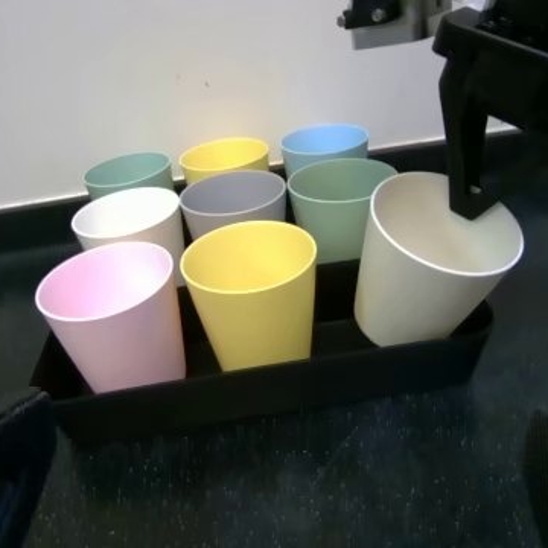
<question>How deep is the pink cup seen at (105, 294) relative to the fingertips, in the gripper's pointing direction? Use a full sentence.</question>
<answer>The remaining forward travel before the fingers are even with the pink cup seen at (105, 294) is 18.4 cm.</answer>
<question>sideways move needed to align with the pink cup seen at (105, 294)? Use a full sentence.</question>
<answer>The side offset from the fingertips to the pink cup seen at (105, 294) works out to 10.7 cm to the left.</answer>
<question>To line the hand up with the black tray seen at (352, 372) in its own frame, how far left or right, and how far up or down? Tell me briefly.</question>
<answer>You'd move 4.0 cm to the right and 9.5 cm down.</answer>
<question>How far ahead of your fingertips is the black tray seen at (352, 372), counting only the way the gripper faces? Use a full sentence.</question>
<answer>To be level with the black tray, the gripper must still advance 15.2 cm.</answer>
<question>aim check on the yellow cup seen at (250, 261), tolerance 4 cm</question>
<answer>Nope</answer>
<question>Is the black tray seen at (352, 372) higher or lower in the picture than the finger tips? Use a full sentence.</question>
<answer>In the picture, the black tray seen at (352, 372) appears higher than the finger tips.</answer>
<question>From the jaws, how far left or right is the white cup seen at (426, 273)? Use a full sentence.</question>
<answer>Lining my fingers up with the white cup seen at (426, 273) takes a sideways move of 6.9 cm to the right.</answer>
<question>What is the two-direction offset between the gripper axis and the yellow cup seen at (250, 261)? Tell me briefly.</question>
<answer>You'd move 2.0 cm to the left and 5.3 cm down.</answer>
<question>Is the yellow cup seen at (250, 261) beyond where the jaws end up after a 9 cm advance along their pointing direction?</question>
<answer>Yep</answer>
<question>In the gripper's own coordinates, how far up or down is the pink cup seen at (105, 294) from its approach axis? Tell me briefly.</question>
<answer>Go 6.9 cm down.</answer>
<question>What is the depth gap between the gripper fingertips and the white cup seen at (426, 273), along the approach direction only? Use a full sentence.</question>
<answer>Only counting the approach direction, the white cup seen at (426, 273) is forward of the fingertip plane by 14.4 cm.</answer>
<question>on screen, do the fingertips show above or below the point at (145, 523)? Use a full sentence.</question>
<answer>The fingertips appear above the point at (145, 523) in the image.</answer>
